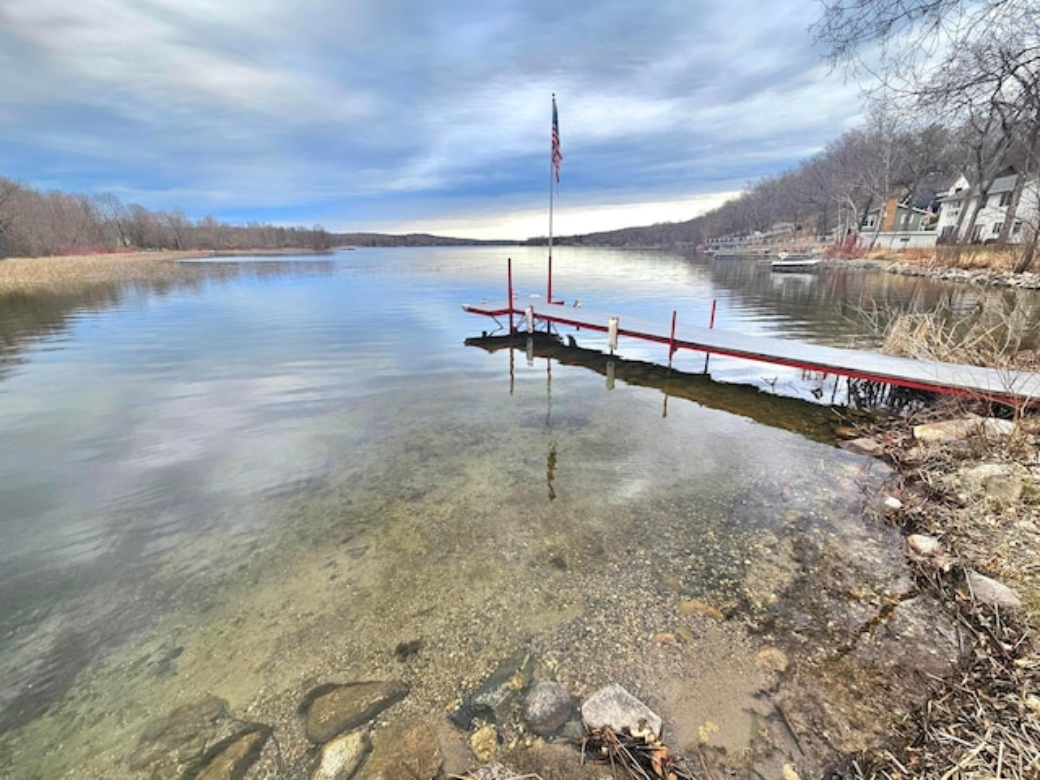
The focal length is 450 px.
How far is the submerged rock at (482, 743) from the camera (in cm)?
269.7
